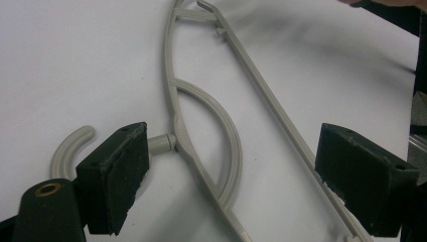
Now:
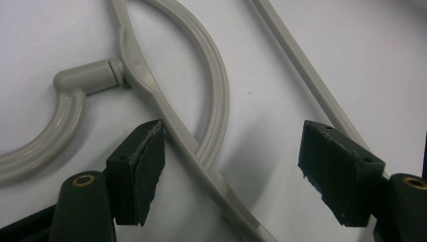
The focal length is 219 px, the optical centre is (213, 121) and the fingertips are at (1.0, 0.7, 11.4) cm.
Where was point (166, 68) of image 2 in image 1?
[201, 139]
